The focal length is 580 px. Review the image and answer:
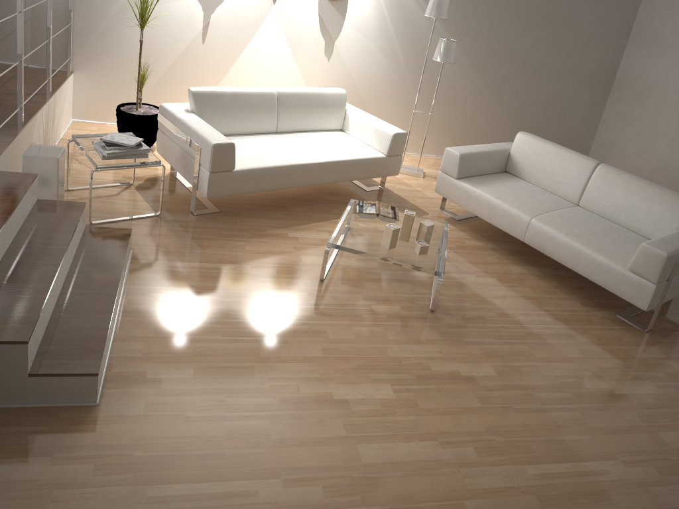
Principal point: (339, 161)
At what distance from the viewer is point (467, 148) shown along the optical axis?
4623mm

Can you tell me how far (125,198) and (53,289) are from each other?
1542 mm

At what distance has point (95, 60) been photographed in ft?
16.9

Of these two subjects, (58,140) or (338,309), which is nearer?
(338,309)

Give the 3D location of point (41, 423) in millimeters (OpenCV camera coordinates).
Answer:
(-1123, 986, 2188)

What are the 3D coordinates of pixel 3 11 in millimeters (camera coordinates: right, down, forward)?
(-2808, -1255, 4854)

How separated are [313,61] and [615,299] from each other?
3.28 meters

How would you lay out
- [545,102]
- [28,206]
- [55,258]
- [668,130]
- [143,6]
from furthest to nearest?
[545,102], [668,130], [143,6], [28,206], [55,258]

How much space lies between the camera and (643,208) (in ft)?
13.2

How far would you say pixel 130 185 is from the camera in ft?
13.9

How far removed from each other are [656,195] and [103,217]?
3.71 metres

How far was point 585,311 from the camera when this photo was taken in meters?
3.71

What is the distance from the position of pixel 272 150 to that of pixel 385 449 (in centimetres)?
241

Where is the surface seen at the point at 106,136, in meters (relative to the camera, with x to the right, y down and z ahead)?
(-1.49, -0.16, 3.70)

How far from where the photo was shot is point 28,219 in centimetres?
297

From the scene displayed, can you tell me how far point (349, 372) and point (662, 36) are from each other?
4.92 meters

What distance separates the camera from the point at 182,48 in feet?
17.3

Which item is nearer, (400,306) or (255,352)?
(255,352)

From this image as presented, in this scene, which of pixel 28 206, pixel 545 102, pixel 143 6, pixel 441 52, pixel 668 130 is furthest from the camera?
pixel 545 102

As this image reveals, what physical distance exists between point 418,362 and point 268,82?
3348 mm

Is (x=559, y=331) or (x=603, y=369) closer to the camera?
(x=603, y=369)

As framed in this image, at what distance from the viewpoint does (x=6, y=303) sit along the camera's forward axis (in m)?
2.33

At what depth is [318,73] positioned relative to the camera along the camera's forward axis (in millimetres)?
5631
